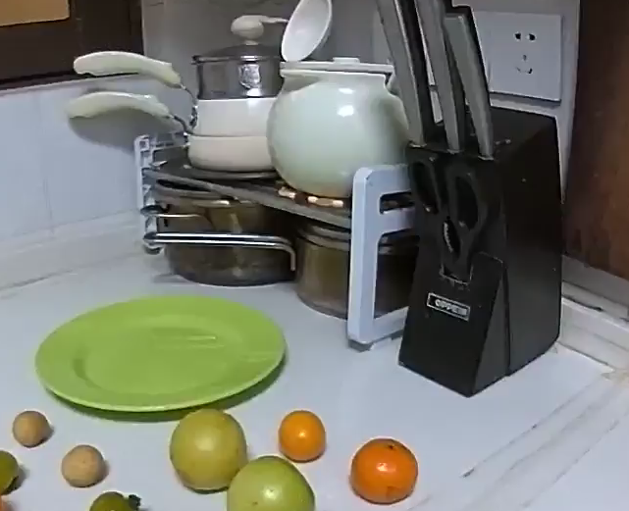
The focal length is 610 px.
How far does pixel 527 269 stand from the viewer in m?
0.489

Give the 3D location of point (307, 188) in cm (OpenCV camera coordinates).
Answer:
(-0.5, -6.3, 57.4)

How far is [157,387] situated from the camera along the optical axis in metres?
0.469

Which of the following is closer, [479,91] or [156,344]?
[479,91]

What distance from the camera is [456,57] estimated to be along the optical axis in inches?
15.19

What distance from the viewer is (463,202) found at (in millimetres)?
441

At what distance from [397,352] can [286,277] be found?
0.694 feet

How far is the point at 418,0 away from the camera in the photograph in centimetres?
39.2

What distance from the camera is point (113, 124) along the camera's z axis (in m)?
0.765

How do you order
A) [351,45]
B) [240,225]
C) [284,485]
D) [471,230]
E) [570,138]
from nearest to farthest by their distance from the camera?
[284,485]
[471,230]
[570,138]
[240,225]
[351,45]

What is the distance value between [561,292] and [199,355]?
37.9 centimetres

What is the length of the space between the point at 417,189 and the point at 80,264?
0.484 m

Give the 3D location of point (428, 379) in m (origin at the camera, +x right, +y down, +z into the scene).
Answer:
(0.100, 0.104, 0.513)

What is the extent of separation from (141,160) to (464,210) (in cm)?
47.5

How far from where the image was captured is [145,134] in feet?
2.628

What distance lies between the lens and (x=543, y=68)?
1.871 feet

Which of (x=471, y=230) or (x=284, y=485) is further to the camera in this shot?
(x=471, y=230)

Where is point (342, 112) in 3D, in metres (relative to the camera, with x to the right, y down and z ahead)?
(0.027, -0.128, 0.528)

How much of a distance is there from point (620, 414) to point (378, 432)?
0.227m

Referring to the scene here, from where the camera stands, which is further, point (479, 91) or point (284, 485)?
point (479, 91)

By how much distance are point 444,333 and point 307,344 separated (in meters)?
0.136

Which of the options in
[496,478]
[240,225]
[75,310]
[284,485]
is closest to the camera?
[284,485]

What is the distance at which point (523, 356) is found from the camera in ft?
1.746
